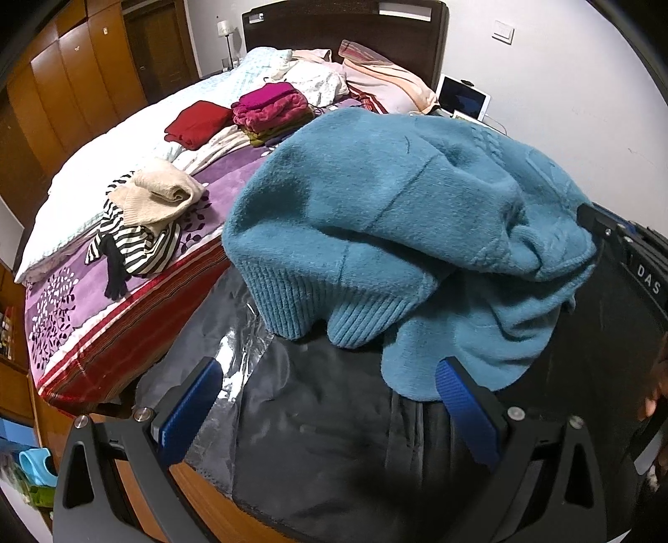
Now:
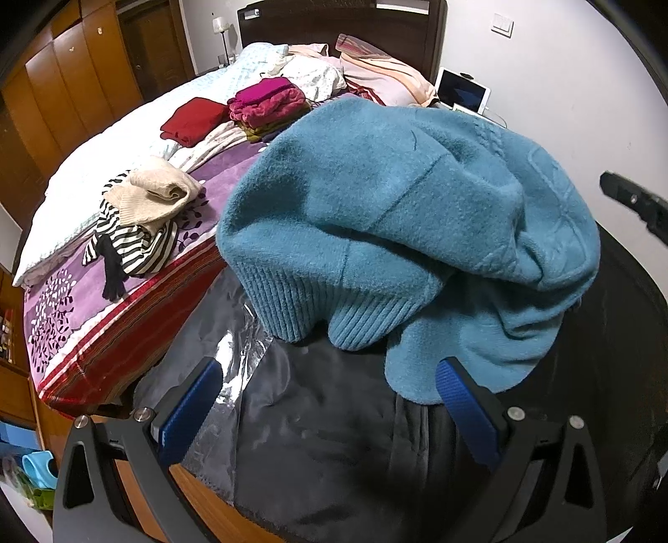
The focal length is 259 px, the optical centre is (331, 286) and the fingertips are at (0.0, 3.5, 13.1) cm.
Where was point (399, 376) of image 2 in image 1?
[395, 373]
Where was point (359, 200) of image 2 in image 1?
[357, 201]
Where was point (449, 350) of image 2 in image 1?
[445, 349]
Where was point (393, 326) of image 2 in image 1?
[389, 324]
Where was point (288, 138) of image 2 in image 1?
[291, 145]
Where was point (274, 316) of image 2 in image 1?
[275, 314]
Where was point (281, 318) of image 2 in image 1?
[282, 316]
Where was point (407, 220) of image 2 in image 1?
[402, 219]
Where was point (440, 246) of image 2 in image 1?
[435, 242]
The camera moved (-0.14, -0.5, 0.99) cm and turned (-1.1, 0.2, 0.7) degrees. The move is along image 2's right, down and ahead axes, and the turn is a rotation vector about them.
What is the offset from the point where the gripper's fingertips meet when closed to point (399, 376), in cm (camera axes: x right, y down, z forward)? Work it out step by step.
In image 1: (395, 373)
Lens distortion: small
With the camera's turn undone = (395, 373) rotated by (1.1, -0.2, -0.7) degrees = (395, 367)
Shift in y = 367 - 376 = -9 px, too small to triangulate
Estimated depth ≈ 21.1 cm
Right of the camera ≈ 5.9 cm
Down from the camera ≈ 7.9 cm
From the fingertips = (right, down, depth) - fingertips = (5.9, 7.9, 21.1) - (0.0, 3.5, 13.1) = (5.9, 4.4, 8.0) cm
Between the fingers? no
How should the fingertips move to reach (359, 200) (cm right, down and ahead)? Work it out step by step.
In image 1: (357, 201)
Lens distortion: small
With the camera's turn undone = (357, 201) rotated by (1.1, -0.2, -0.7) degrees = (355, 195)
Shift in y = 195 - 200 = -5 px, too small to triangulate
Estimated depth ≈ 16.7 cm
Right of the camera ≈ 1.8 cm
Down from the camera ≈ -5.8 cm
From the fingertips = (right, down, depth) - fingertips = (1.8, -5.8, 16.7) - (0.0, 3.5, 13.1) = (1.8, -9.3, 3.6) cm
Between the fingers? no
